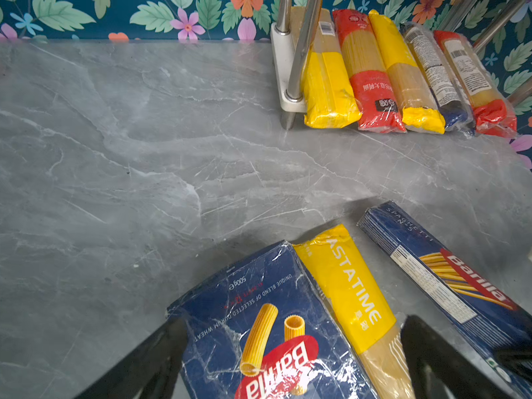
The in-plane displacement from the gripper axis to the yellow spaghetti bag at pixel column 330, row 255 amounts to 0.043 m right and 0.111 m down.
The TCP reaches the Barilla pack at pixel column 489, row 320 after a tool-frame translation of 0.196 m right, 0.118 m down and 0.089 m forward.
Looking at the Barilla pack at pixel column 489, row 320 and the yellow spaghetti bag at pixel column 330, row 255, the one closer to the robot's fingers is the yellow spaghetti bag.
